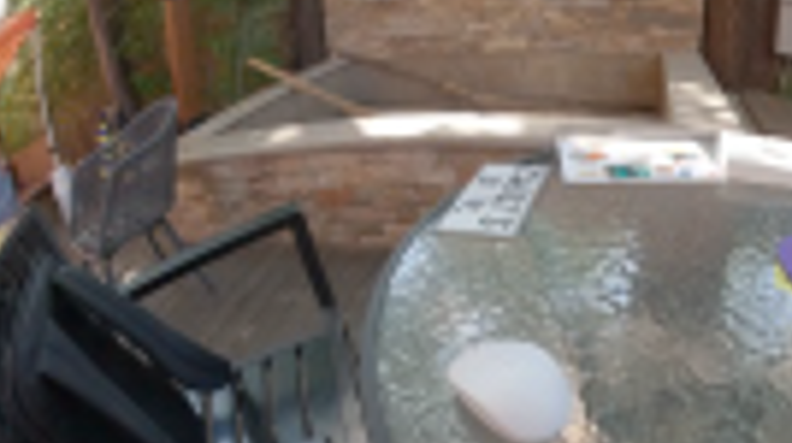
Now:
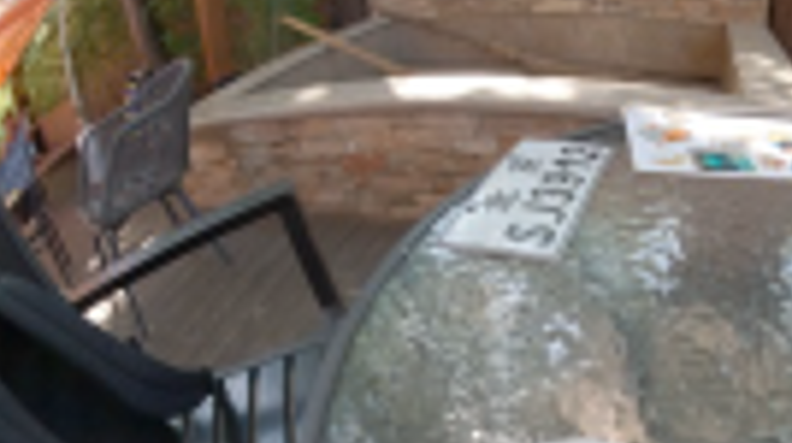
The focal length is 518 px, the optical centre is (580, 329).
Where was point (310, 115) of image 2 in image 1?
[285, 151]
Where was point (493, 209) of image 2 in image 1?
[469, 209]
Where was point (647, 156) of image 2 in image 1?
[572, 172]
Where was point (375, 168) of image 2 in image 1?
[345, 200]
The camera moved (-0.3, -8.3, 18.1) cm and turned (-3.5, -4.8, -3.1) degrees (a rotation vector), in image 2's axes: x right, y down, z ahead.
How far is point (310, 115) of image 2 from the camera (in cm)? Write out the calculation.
Same point in image 1: (285, 151)
Lens distortion: too large to triangulate
Estimated depth ≈ 146.9 cm
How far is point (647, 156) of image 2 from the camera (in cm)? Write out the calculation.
Same point in image 1: (572, 172)
Lens distortion: small
Without the rotation = (572, 172) rotated by (3.5, 4.8, 3.1) degrees = (625, 137)
Disparity in x = 625 - 647 = -22 px
Pixels from centre = 625 - 580 = 45 px
Depth = (focal length · move right - pixels from centre · move ahead) / disparity = (518 · (-0.3) - 45 · 18.1) / (-22) = (-155.4 - 814.5) / (-22) = -969.9 / (-22) = 44.1 cm
